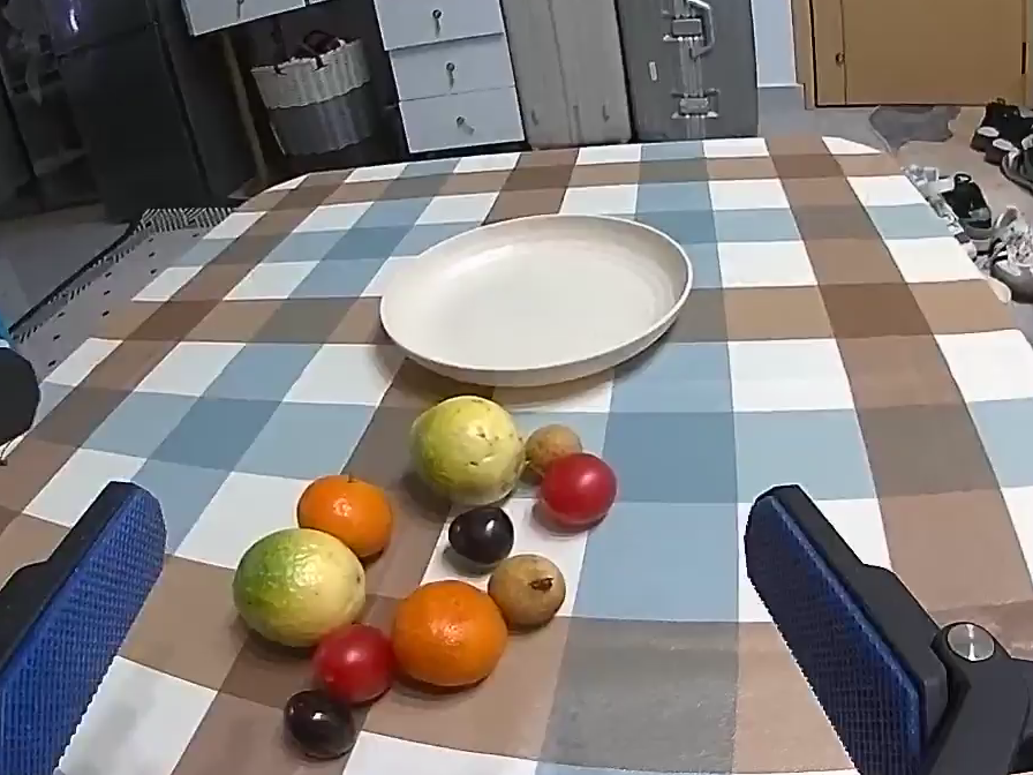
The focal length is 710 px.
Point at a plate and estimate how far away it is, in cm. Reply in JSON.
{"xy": [526, 301], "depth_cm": 49.1}
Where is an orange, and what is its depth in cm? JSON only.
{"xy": [450, 634], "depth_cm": 23.4}
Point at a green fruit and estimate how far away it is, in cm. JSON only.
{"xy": [295, 577], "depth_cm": 25.6}
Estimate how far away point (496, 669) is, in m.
0.249
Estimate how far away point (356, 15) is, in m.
2.399
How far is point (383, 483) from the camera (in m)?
0.360
